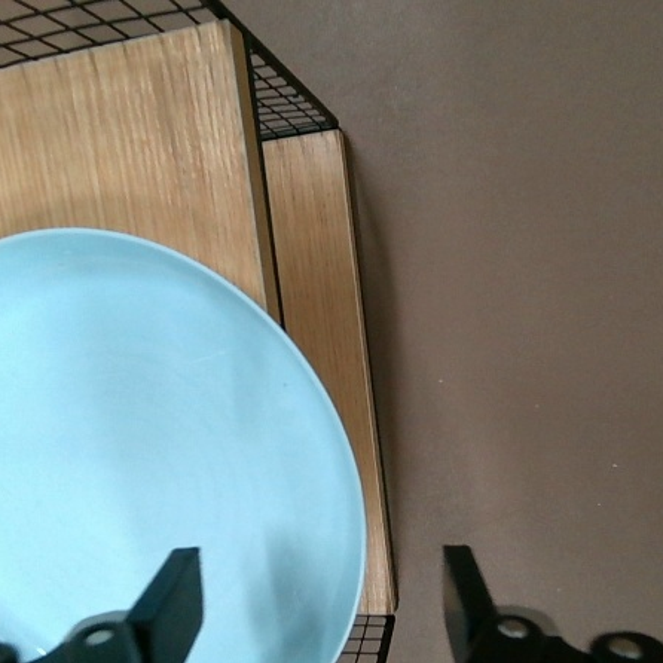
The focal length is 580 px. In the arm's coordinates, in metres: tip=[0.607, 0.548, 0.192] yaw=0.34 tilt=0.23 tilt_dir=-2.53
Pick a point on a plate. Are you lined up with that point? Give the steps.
Plate: pixel (98, 409)
Going straight down, the gripper lands at: (335, 540)
Gap right in the image ~ -0.081 m
Gap up in the image ~ 0.039 m
Image right, in the arm's axes = (cos(yaw), sin(yaw)) = (cos(0.34), sin(0.34)) = (0.943, 0.333)
Image up, in the arm's axes = (-sin(yaw), cos(yaw)) = (-0.333, 0.943)
Move = gap right * image right + gap up * image up = -0.081 * (0.943, 0.333) + 0.039 * (-0.333, 0.943) = (-0.089, 0.010) m
Goal = tip + move = (0.607, 0.548) + (-0.089, 0.010) = (0.518, 0.558) m
Distance to move = sqrt((-0.089)**2 + 0.010**2) = 0.090 m
Lined up (within 0.02 m)? 0.090 >= 0.02, so no
